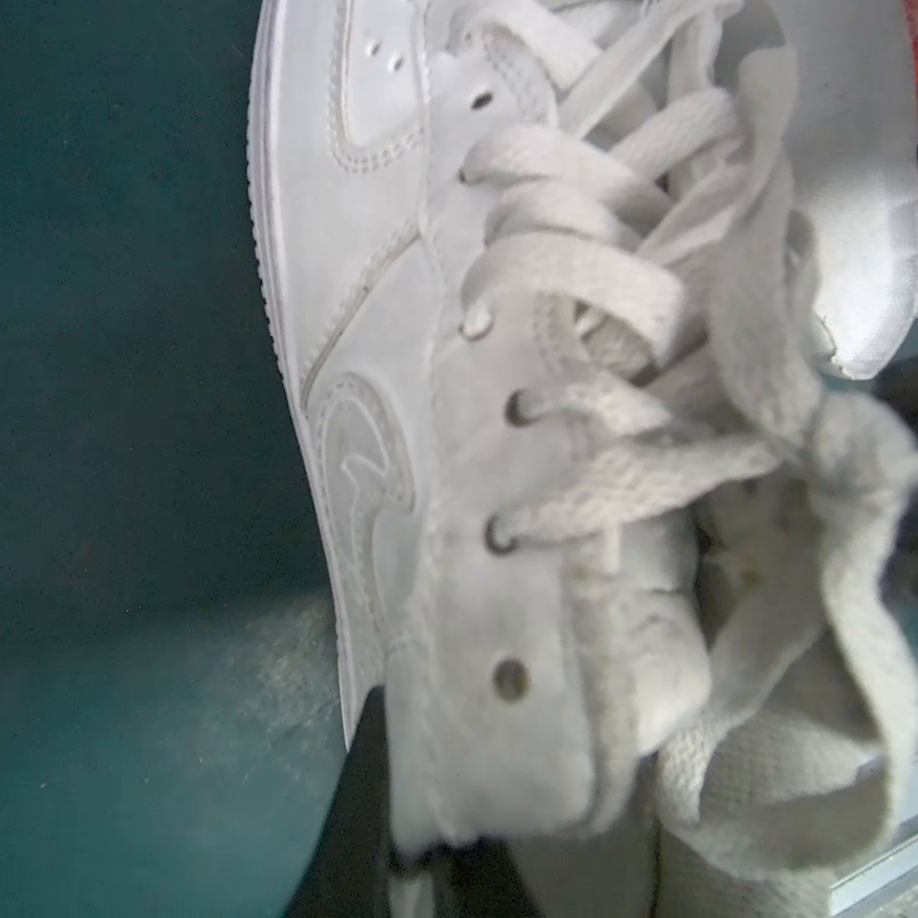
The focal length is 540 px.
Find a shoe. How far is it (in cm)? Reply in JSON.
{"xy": [539, 242], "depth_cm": 7.9}
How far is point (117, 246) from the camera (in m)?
0.136
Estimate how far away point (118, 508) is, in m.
0.141
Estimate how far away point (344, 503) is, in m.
0.108
